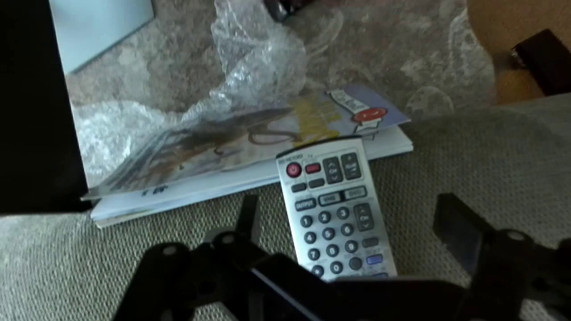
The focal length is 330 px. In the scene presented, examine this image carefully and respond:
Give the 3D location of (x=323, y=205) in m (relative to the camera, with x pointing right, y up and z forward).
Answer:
(0.020, -0.024, 0.181)

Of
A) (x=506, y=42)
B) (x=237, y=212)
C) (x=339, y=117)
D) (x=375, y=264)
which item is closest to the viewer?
(x=375, y=264)

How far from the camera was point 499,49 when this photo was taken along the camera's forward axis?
0.870m

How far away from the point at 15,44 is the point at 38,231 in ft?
0.480

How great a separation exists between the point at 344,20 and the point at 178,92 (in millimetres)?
204

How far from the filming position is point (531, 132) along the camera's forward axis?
20.8cm

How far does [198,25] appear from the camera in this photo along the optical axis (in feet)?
1.264

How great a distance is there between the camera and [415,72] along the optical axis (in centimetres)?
34.6

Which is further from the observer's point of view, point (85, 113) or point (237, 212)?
point (85, 113)

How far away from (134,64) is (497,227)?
0.399 m

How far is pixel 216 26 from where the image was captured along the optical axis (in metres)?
0.372

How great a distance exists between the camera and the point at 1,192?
8.26 inches

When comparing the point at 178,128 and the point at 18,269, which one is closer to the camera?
the point at 18,269

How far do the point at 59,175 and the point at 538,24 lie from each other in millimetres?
1096

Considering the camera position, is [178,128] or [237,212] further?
[178,128]

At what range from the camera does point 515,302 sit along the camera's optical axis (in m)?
0.077

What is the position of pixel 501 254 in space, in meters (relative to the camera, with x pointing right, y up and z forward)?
(0.064, -0.028, 0.099)

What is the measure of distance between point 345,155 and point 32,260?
247mm

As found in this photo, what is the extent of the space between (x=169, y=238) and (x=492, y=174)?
0.211m

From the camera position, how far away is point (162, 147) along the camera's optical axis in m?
0.299

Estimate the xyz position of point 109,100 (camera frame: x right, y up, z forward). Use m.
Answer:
(-0.204, 0.072, 0.377)

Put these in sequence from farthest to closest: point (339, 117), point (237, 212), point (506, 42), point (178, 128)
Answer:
point (506, 42), point (178, 128), point (339, 117), point (237, 212)

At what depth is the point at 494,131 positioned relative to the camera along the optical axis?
216mm
